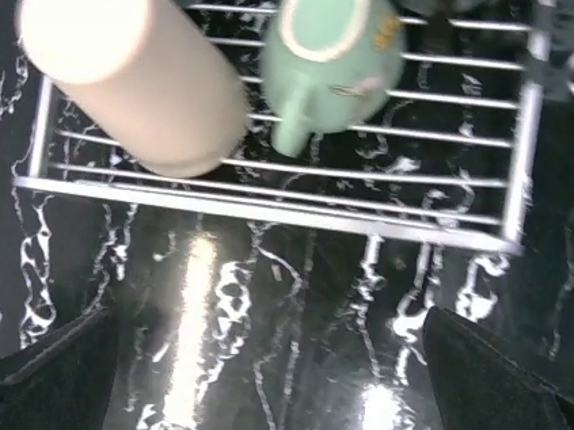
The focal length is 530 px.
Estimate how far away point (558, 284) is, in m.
0.352
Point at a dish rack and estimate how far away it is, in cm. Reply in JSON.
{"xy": [468, 202], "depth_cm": 36.2}
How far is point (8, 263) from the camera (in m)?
0.424
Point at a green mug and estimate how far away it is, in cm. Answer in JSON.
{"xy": [333, 50], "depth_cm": 27.2}
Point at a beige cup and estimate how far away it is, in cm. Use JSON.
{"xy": [101, 29], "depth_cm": 21.8}
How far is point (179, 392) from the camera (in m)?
0.399
